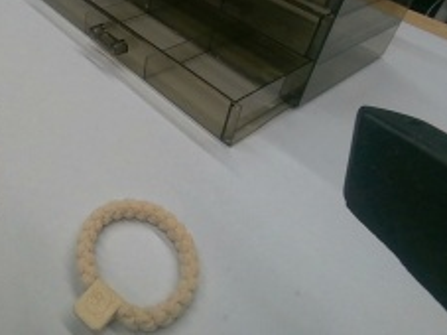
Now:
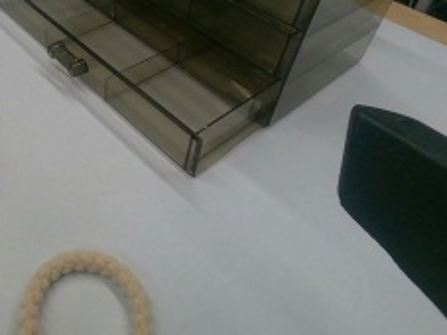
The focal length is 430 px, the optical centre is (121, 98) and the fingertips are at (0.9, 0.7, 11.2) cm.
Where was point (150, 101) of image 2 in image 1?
[193, 74]
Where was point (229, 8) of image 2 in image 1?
out of view
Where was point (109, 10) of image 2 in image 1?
[143, 3]
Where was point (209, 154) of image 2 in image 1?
[244, 127]
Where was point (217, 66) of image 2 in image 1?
[248, 52]
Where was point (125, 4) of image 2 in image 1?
out of view
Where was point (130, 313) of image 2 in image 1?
[178, 254]
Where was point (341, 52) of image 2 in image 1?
[360, 46]
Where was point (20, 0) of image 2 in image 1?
out of view
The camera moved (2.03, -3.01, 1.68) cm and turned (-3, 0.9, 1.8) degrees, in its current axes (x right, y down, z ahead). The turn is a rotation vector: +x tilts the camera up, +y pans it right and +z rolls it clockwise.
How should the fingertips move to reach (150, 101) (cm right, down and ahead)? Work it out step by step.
Match in image 1: (193, 74)
Lens distortion: small
With the camera's turn undone = (193, 74) rotated by (3, -0.9, -1.8) degrees = (185, 49)
Disparity in y = 49 - 101 = -52 px
Pixels from centre = 49 - 98 = -49 px
Depth = (focal length * move down - pixels from centre * move ahead) / disparity = (430 * (-3.01) - (-49) * 1.68) / (-52) = (-1294.3 - (-82.32)) / (-52) = -1211.98 / (-52) = 23.3 cm
Right of the camera = (x - centre x) * depth / focal length = (150 - 121) * 23.3 / 430 = 1.6 cm
Down from the camera = (y - centre y) * depth / focal length = (101 - 98) * 23.3 / 430 = 0.2 cm
From the fingertips = (right, down, depth) - fingertips = (1.6, 0.2, 23.3) - (0.9, 0.7, 11.2) = (0.7, -0.5, 12.1) cm
Would the fingertips close on that exact spot? no
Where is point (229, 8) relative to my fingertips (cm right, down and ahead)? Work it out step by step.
Match in image 1: out of view, so can't triangulate
Estimated depth: about 25.7 cm
Right of the camera = (x - centre x) * depth / focal length = (229 - 121) * 25.7 / 430 = 6.5 cm
Down from the camera = (y - centre y) * depth / focal length = (8 - 98) * 25.7 / 430 = -5.4 cm
From the fingertips = (right, down, depth) - fingertips = (6.5, -5.4, 25.7) - (0.9, 0.7, 11.2) = (5.6, -6.1, 14.5) cm
Would the fingertips close on that exact spot? no
